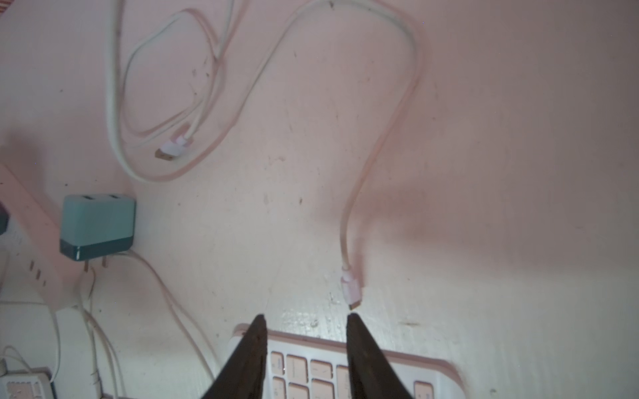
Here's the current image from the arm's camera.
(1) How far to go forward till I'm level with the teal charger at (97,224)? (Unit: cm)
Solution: Approx. 8.7 cm
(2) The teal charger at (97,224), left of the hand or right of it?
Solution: Left
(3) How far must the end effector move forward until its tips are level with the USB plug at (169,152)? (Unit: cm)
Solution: Approx. 11.1 cm
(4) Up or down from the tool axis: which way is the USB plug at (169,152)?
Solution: Up
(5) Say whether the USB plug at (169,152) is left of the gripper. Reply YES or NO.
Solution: YES
